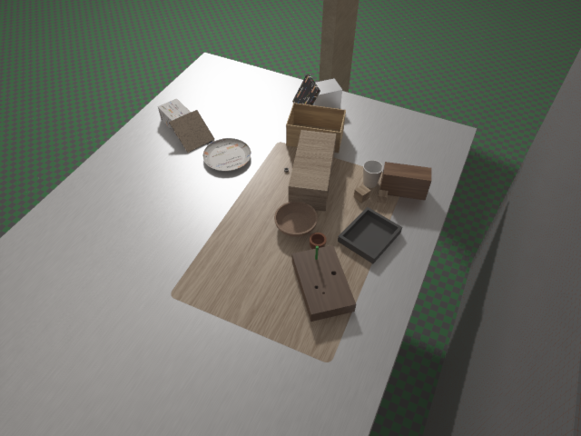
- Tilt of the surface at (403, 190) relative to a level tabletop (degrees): 90°
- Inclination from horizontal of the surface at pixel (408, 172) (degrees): 0°
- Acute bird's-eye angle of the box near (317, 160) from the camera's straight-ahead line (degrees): 9°
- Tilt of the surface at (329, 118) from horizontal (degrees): 90°
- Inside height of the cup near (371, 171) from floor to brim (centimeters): 5 cm
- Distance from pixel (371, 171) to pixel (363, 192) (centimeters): 9 cm
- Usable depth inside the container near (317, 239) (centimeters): 2 cm
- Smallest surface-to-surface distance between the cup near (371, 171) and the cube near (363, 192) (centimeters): 2 cm
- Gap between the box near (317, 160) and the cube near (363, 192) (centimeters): 7 cm
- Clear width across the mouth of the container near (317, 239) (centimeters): 3 cm
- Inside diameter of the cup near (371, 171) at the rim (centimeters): 5 cm
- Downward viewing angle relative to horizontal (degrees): 50°
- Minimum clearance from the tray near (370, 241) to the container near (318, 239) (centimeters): 3 cm
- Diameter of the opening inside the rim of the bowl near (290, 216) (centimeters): 10 cm
